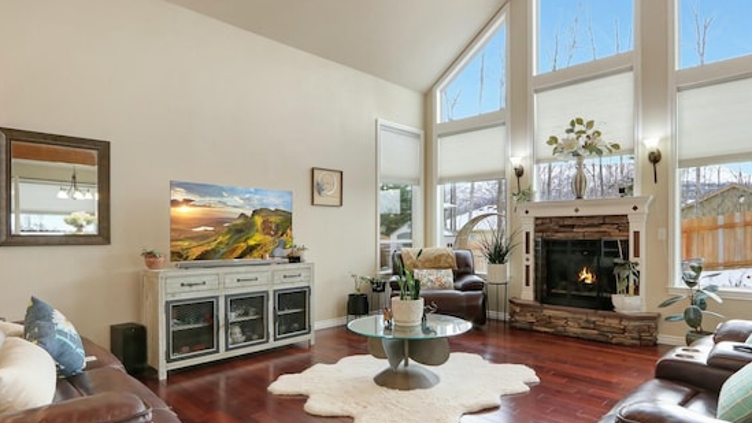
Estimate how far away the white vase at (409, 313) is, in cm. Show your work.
Edges: (391, 311), (423, 311)
Real size ≈ 26.2 cm
Size in the image = 423 - 391 = 32 px
Focal length ≈ 440 px
Distance from the camera = focal length × real size / size in the image = 440 × 26.2 / 32 = 360.2 cm
